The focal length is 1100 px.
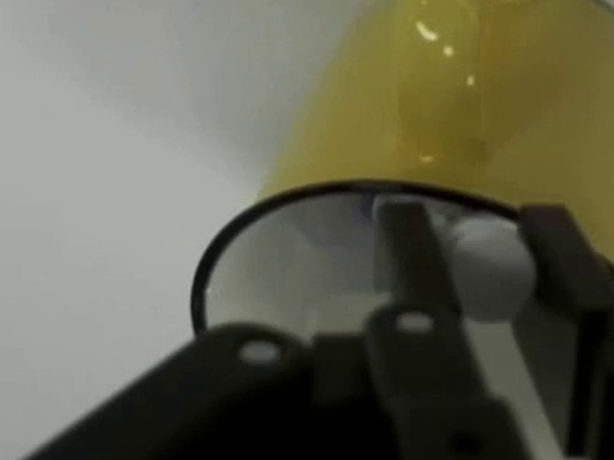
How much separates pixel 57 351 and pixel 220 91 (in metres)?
0.156

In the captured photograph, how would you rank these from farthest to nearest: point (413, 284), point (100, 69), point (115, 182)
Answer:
point (115, 182) > point (100, 69) > point (413, 284)

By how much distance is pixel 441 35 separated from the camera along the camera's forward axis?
190 millimetres

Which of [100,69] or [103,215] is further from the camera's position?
[103,215]

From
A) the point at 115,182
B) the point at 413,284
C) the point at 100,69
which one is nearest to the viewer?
the point at 413,284

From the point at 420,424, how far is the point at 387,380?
0.015 m

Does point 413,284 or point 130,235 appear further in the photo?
point 130,235

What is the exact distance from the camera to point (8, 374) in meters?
0.432

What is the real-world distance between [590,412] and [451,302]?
2.1cm

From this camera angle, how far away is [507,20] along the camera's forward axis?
211 mm

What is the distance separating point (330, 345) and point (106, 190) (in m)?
0.217

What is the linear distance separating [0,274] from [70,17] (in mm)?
127

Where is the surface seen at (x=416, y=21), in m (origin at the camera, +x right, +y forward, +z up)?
(0.019, 0.191, 0.037)

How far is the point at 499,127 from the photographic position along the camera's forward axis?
0.637 feet

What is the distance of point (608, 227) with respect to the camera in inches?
7.37

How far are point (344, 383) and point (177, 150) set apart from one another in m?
0.201

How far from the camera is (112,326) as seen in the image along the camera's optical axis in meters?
0.388

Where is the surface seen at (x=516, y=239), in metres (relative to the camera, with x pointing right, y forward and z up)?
(0.030, 0.160, -0.001)

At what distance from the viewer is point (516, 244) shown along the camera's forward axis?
0.523ft

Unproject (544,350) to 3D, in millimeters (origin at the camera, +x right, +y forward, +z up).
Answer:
(32, 152, -16)

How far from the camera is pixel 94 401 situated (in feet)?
1.399

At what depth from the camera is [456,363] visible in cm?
12.1
